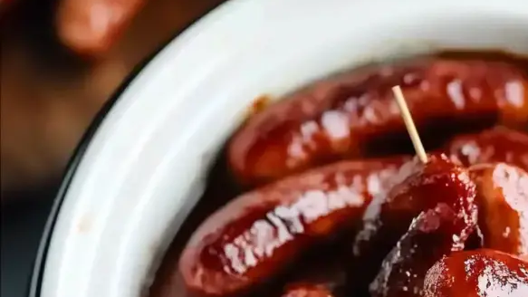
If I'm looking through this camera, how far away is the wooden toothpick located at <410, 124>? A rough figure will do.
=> roughly 49 cm
